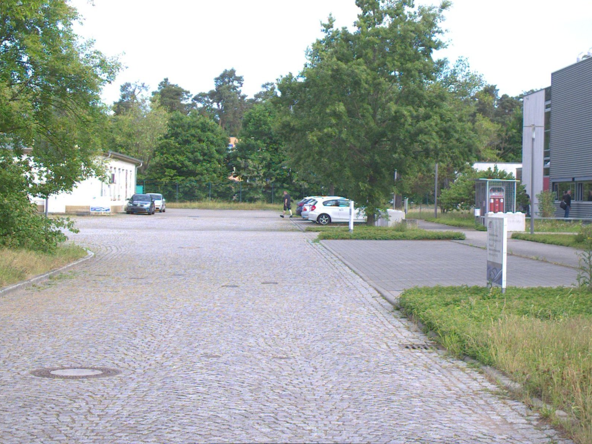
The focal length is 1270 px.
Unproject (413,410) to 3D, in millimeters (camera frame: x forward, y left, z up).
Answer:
(9360, -866, -1380)

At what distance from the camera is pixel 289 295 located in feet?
66.7

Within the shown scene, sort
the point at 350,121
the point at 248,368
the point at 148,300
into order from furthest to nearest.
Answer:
the point at 350,121 → the point at 148,300 → the point at 248,368

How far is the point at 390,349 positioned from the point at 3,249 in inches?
515

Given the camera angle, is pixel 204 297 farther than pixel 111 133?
No

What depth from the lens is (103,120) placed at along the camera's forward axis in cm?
2751

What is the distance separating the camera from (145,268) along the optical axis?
86.4ft

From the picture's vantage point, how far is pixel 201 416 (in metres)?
8.98

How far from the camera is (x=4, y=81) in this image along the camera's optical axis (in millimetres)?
24725

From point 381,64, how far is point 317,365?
44.1m

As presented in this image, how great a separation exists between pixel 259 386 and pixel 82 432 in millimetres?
2539

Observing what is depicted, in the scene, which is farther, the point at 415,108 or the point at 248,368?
the point at 415,108

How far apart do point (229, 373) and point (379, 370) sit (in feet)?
4.59

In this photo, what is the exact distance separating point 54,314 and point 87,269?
9481 mm

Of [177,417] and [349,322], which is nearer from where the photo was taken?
[177,417]

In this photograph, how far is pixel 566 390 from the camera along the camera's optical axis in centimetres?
949

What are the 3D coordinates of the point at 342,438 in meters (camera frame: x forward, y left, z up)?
(8.37, -0.31, -1.42)

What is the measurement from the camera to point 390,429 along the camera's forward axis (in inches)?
340

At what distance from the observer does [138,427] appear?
8.60 meters

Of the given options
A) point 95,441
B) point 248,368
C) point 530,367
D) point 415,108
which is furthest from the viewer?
point 415,108

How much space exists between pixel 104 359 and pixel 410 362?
2.99 metres

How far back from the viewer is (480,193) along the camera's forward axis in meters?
68.7

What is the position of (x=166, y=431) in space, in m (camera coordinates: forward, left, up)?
(8.40, 0.86, -1.38)
